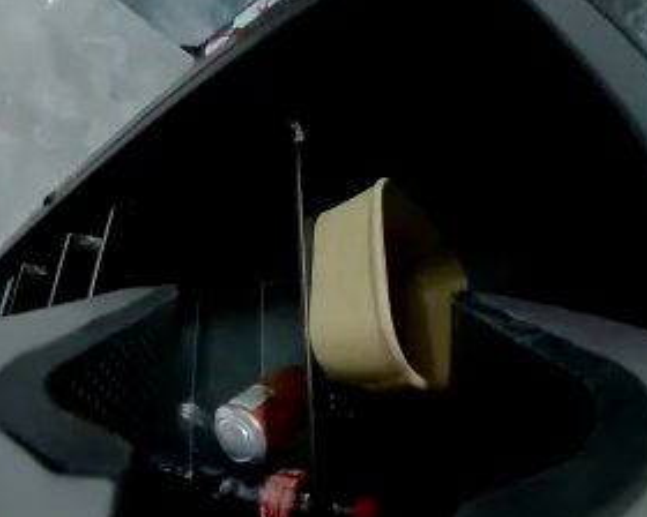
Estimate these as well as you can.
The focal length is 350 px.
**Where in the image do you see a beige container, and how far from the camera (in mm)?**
(382, 287), 163 mm

